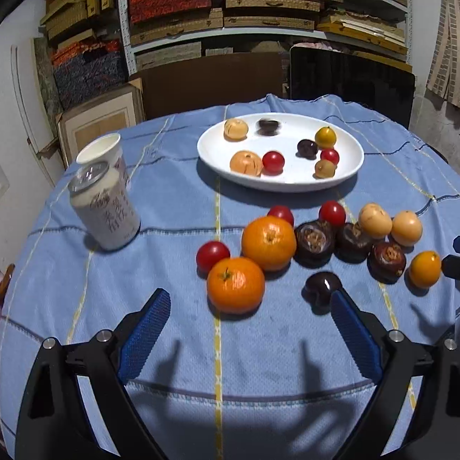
In an upside-down mirrored copy of this picture, flipped only top to bottom, which half holds the dark plum: left or right?

right

When the dark plum is dragged toward the photo's centre, which side of it leads, left or right?

left

